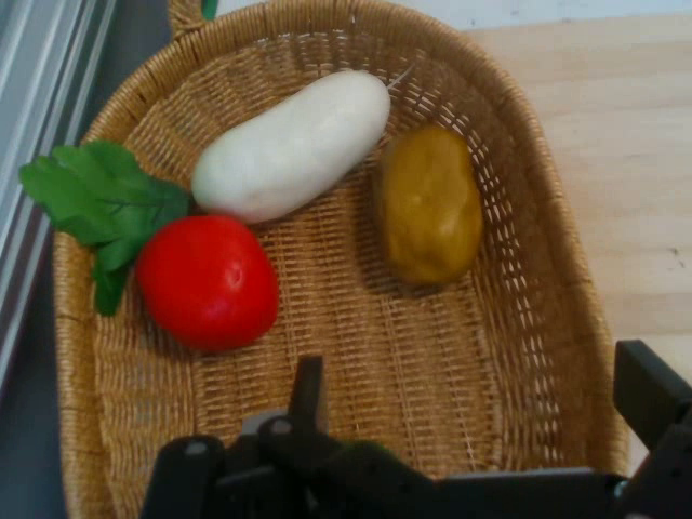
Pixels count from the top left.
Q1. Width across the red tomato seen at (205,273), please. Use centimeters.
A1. Around 6.6 centimeters, I'd say.

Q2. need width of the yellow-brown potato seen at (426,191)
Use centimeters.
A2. roughly 5.7 centimeters

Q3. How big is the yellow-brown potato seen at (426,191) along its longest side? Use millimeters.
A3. It's 87 millimeters long.

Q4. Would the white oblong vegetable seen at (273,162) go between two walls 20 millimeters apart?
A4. no

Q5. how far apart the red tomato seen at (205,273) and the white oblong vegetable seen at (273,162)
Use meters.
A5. approx 0.074 meters

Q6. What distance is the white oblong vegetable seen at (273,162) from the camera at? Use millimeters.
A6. It's 361 millimeters away.

